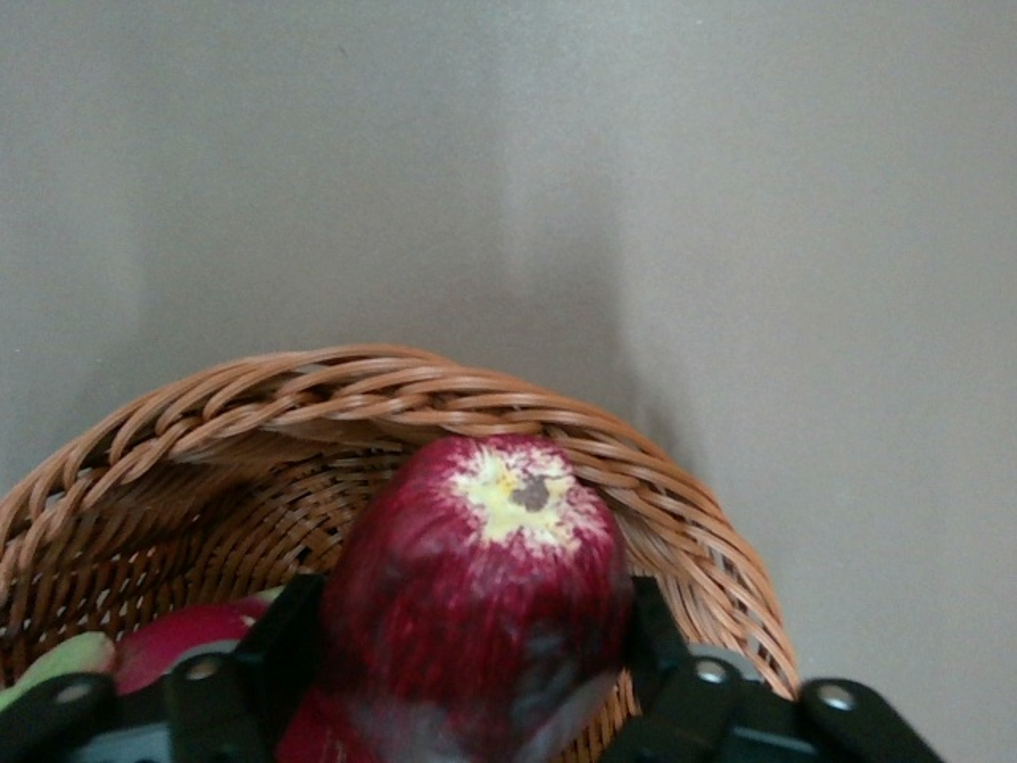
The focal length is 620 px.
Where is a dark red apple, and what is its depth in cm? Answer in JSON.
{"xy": [479, 574], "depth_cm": 11.7}
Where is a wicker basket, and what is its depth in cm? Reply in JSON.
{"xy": [479, 399], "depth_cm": 14.1}
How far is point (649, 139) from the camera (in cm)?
19.6
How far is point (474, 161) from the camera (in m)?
0.193
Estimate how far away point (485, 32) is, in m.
0.186
